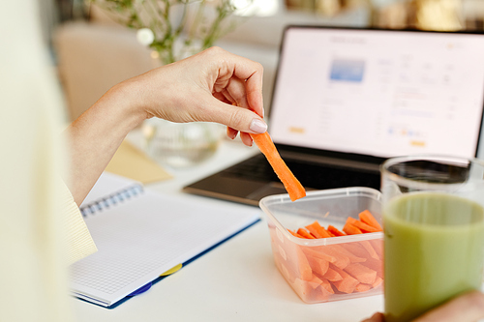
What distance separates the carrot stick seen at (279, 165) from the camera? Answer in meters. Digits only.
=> 0.614
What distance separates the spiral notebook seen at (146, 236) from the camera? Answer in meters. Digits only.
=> 0.669
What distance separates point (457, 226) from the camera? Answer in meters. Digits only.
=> 0.459
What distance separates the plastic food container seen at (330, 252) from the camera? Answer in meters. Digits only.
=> 0.562
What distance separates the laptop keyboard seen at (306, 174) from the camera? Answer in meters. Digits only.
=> 0.816
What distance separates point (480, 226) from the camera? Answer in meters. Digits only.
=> 0.463
